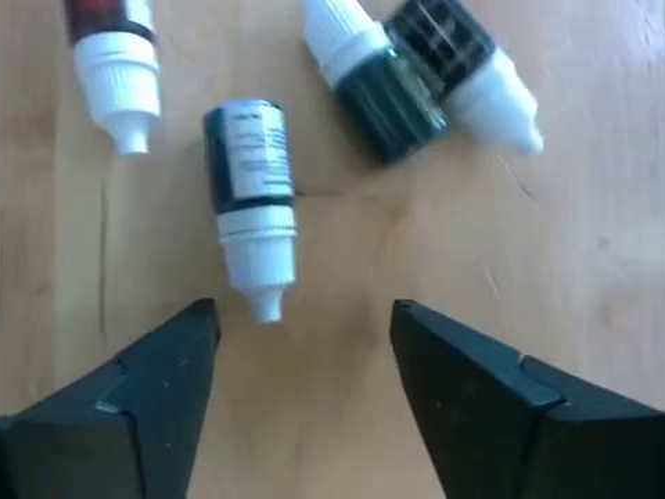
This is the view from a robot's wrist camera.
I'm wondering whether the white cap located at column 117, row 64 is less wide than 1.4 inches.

yes

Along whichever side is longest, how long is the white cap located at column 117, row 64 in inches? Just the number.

0.9

